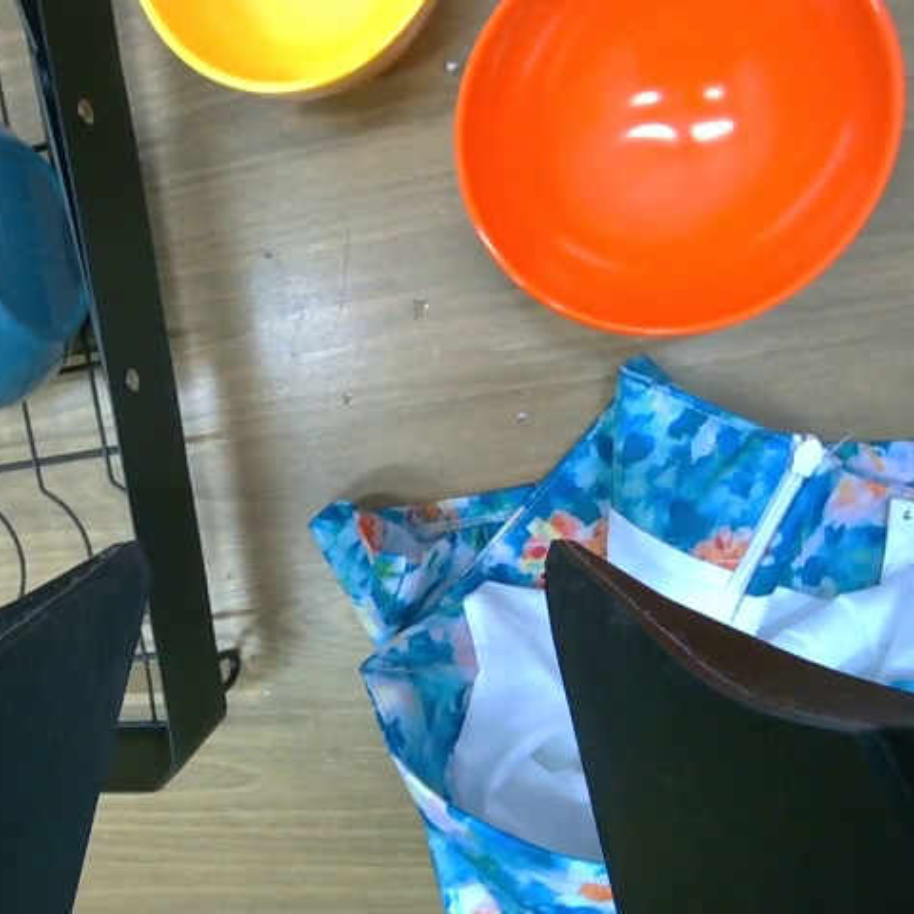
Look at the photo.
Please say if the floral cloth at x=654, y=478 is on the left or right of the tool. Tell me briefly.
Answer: The floral cloth at x=654, y=478? right.
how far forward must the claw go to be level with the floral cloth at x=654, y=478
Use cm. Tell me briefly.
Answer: About 7.2 cm.
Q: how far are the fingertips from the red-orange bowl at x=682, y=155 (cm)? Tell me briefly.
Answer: 18.0 cm.
